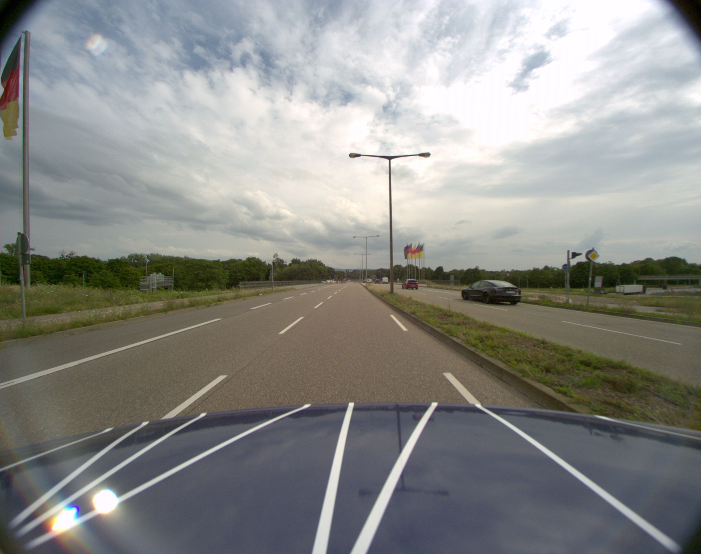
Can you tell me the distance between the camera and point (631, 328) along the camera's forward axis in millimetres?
8138

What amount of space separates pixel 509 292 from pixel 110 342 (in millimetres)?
16431

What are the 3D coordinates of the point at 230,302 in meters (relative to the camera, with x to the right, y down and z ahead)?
(-8.74, 1.63, 17.69)

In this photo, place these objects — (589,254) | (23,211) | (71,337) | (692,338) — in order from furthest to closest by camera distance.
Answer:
(23,211), (589,254), (71,337), (692,338)

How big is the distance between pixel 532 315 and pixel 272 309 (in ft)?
41.8

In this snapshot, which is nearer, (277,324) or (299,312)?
(277,324)

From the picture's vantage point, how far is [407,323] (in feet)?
28.5

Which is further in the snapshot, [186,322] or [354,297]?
[354,297]

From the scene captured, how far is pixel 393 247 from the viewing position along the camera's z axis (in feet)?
56.3

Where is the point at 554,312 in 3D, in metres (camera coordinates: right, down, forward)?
(10.07, 1.60, 12.21)

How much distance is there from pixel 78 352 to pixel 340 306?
10200mm

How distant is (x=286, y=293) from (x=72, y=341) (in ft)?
71.3

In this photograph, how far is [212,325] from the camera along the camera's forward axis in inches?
366

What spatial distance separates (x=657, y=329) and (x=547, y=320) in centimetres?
289

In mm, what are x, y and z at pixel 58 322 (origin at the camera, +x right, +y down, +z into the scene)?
(-11790, 1700, 9900)

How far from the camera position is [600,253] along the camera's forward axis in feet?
39.7

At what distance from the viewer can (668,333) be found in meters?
7.43

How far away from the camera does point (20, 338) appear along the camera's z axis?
7.00 meters

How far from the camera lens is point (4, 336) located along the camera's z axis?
6883 millimetres

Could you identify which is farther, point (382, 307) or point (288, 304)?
point (288, 304)

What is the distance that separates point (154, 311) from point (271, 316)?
5.97m

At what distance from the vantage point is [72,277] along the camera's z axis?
75355 mm

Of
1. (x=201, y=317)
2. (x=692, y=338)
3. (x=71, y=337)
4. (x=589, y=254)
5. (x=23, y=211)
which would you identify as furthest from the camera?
(x=23, y=211)
